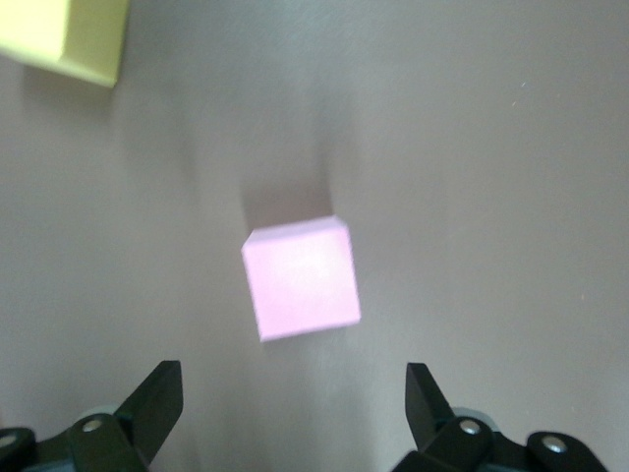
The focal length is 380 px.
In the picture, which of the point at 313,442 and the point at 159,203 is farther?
the point at 313,442

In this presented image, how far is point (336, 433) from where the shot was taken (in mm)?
314

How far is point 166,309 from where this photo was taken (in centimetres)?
28.8

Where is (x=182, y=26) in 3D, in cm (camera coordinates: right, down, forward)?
(-9.2, -14.6, 25.7)

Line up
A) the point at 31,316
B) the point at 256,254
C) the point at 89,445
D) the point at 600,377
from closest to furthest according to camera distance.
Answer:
the point at 89,445 < the point at 256,254 < the point at 31,316 < the point at 600,377

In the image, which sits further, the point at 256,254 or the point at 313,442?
the point at 313,442

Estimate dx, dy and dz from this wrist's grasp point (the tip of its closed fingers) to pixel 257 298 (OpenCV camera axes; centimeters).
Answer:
(-2.6, -2.7, 6.6)

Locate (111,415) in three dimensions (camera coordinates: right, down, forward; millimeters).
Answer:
(-61, 52, 112)

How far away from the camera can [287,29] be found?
0.857 feet

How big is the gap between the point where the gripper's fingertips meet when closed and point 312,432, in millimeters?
176

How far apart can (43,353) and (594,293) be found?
17.19 inches

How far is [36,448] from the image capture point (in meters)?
0.101

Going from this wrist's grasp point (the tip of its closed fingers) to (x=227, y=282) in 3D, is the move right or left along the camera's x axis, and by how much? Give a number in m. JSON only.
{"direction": "left", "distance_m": 0.058}

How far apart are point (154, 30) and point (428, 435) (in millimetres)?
286

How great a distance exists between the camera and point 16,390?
0.957 feet

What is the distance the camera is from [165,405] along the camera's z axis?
135mm

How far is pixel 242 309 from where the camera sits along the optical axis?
292mm

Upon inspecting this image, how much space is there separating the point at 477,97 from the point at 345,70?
9.8 centimetres

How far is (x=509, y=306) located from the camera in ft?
0.999

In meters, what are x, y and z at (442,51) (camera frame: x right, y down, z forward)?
(0.089, -0.134, 0.269)

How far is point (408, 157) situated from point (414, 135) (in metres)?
0.017

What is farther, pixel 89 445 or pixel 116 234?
pixel 116 234

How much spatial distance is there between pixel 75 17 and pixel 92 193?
0.372 ft

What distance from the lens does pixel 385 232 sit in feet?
0.948

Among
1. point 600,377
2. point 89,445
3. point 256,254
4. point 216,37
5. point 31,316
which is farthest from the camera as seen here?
point 600,377

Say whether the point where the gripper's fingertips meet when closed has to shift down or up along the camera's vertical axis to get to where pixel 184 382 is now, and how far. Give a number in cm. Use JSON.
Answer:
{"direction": "down", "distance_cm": 4.9}

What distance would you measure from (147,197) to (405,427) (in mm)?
275
